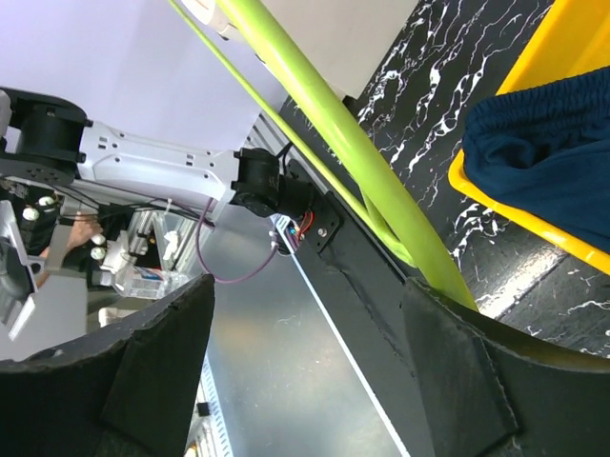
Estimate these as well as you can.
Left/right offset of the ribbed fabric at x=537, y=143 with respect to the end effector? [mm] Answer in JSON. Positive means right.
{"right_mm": 198}
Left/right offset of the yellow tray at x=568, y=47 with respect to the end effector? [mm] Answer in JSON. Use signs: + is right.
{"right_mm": 240}
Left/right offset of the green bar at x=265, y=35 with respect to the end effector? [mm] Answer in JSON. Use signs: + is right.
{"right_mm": -12}
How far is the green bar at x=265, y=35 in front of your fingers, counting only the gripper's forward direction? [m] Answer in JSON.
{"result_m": 0.043}
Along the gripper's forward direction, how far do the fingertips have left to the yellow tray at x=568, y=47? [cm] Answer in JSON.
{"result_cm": 26.4}
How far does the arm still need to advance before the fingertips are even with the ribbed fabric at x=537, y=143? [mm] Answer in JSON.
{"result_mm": 181}
